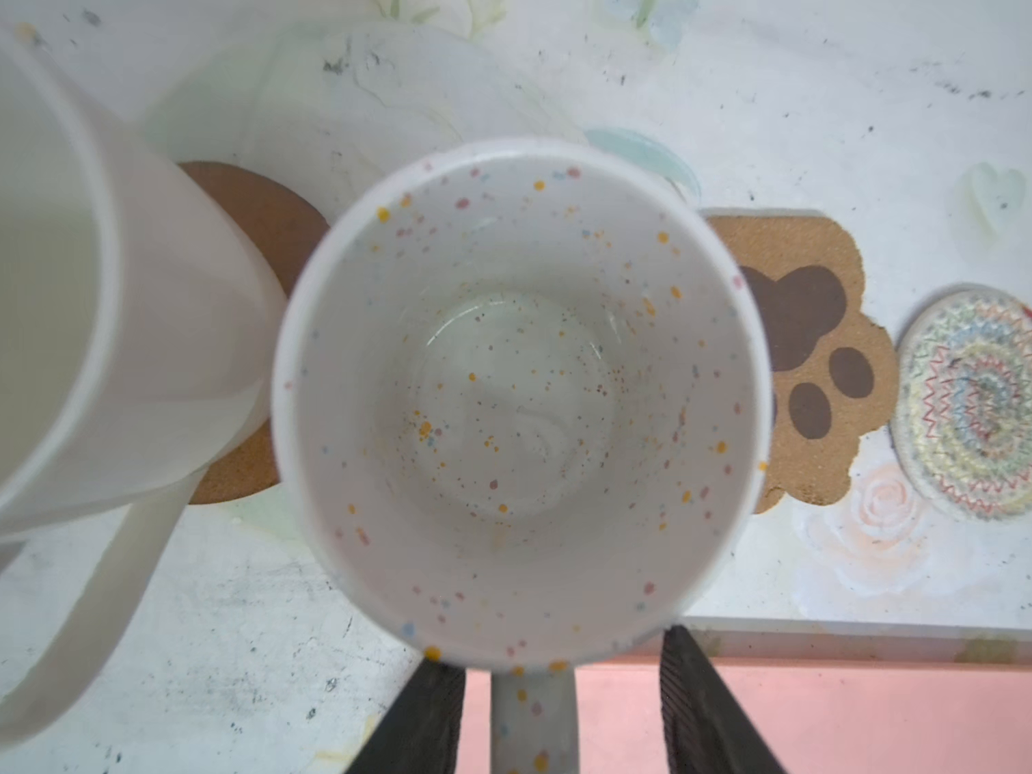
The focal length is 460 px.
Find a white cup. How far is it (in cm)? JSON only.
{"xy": [521, 383], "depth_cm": 17.1}
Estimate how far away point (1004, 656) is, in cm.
22.6
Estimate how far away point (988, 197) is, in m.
0.231
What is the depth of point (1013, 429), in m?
0.222
